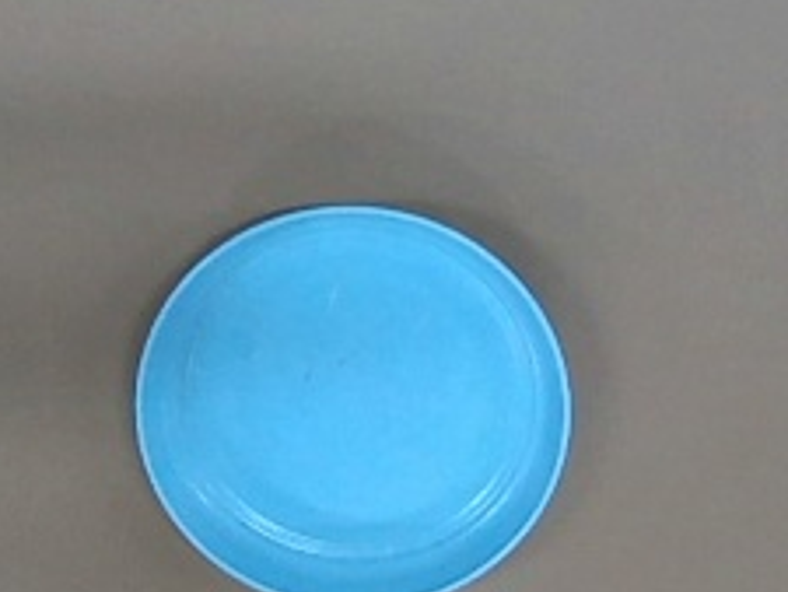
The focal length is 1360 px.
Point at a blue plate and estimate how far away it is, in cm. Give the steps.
Pixel: (355, 411)
Opposite edges: (134, 409), (572, 409)
Span in the image = 572 - 134 = 438 px
Real span ≈ 19.9 cm
Depth = focal length * real span / span in the image = 1360 * 19.9 / 438 = 61.8 cm
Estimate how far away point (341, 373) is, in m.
0.632
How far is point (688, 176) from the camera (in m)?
0.613
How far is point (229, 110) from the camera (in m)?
0.612
